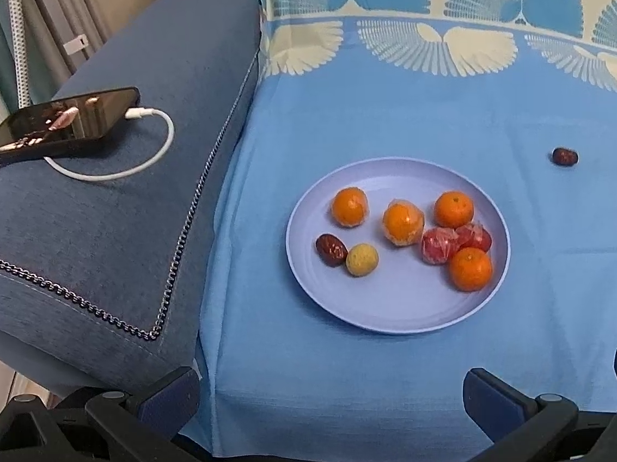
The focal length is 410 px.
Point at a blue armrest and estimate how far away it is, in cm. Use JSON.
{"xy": [75, 281], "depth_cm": 22.6}
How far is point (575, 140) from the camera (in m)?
0.44
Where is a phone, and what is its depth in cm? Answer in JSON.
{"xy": [72, 124], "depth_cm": 26.4}
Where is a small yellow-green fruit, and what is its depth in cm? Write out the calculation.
Pixel: (362, 257)
Endpoints: (349, 272), (374, 247)
Span in pixels = sqrt((374 - 349)^2 + (272 - 247)^2) = 35 px
True span ≈ 3.0 cm
Depth = focal length * true span / span in pixels = 410 * 3.0 / 35 = 35.1 cm
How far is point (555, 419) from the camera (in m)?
0.08
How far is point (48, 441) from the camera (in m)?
0.06
